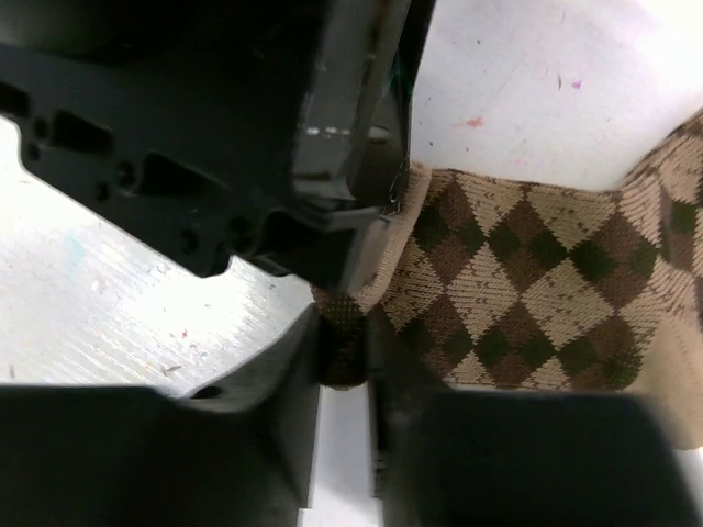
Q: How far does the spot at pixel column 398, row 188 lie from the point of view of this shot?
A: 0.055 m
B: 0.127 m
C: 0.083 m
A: B: 0.127 m
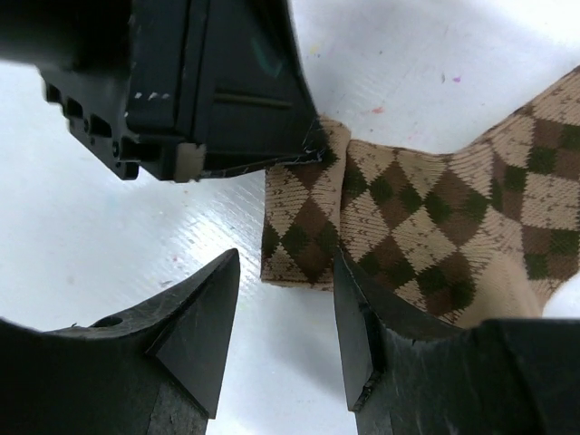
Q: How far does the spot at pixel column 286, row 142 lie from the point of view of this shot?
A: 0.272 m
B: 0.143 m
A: B: 0.143 m
